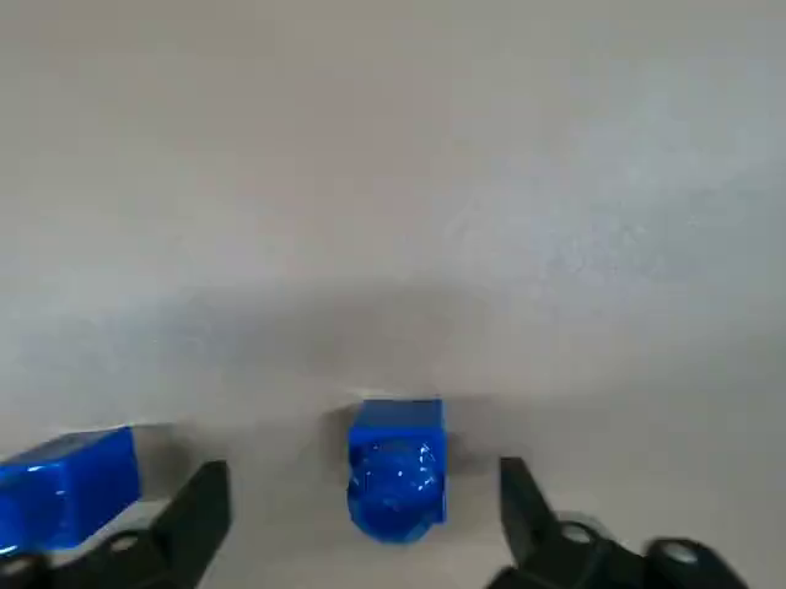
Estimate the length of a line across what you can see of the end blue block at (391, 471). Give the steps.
Actual size ~ 3.0 cm
Endpoints: (349, 471), (446, 471)
Size in the image = 446 - 349 = 97 px
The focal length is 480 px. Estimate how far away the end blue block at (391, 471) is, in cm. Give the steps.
Depth = focal length * actual size / size in the image = 480 * 3.0 / 97 = 14.8 cm
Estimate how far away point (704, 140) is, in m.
0.175
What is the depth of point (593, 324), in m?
0.180
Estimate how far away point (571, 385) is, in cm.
18.2
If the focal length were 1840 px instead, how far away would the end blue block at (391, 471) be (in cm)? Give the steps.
Depth = focal length * actual size / size in the image = 1840 * 3.0 / 97 = 56.9 cm
